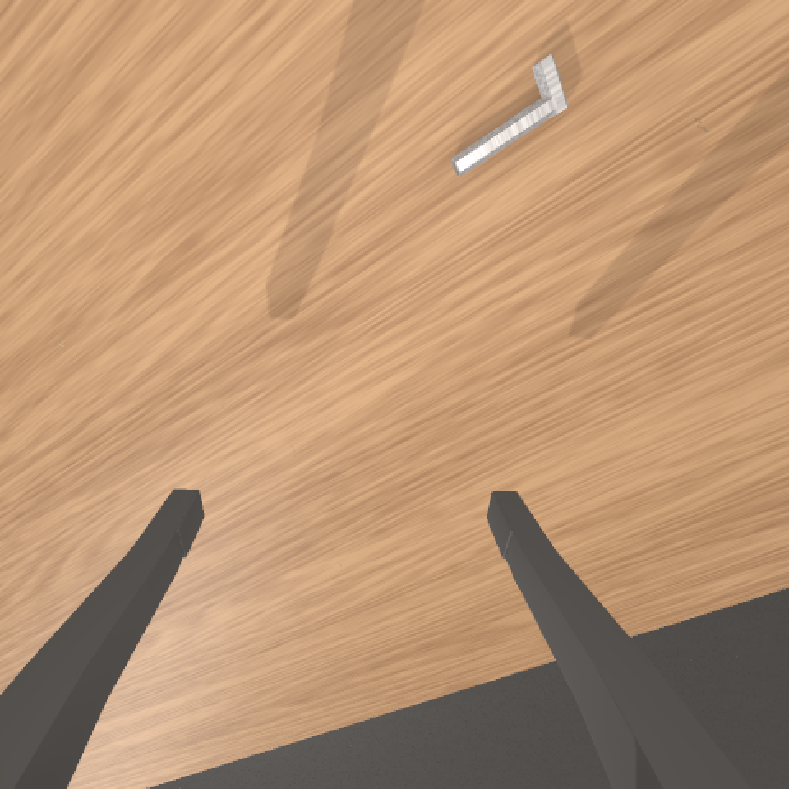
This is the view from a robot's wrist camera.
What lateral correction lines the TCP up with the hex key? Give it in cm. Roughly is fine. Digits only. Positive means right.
5
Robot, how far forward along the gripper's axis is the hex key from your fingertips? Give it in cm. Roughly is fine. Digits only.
3
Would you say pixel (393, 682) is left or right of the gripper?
right
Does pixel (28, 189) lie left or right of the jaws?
left
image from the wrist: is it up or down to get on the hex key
up
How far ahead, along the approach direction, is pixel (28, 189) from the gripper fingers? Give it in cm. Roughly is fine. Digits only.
4
